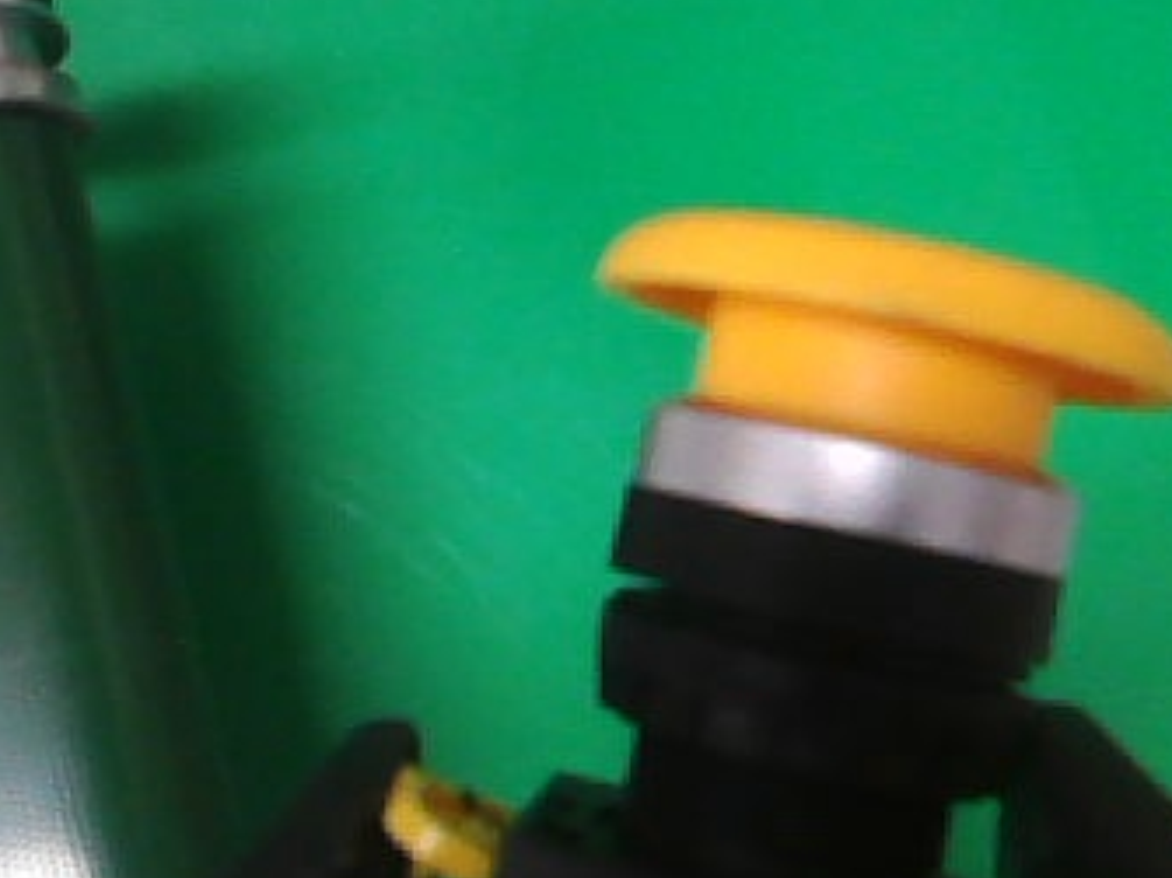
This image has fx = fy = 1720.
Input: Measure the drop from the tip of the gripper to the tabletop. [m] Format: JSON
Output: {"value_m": 0.146}
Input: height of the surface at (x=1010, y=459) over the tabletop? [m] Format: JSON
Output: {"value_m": 0.164}
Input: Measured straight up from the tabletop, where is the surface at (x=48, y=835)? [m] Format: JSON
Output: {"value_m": 0.068}
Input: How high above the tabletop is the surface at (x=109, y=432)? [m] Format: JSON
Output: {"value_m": 0.062}
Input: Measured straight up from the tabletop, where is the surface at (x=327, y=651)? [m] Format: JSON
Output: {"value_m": 0.000}
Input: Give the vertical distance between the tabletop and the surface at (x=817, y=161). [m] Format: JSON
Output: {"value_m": 0.000}
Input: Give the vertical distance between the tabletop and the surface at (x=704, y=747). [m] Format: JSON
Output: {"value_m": 0.163}
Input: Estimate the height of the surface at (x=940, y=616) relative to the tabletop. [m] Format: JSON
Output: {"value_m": 0.167}
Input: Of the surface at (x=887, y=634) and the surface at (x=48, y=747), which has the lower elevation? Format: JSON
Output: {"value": "surface at (x=48, y=747)"}
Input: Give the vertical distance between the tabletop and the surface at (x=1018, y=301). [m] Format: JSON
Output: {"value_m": 0.172}
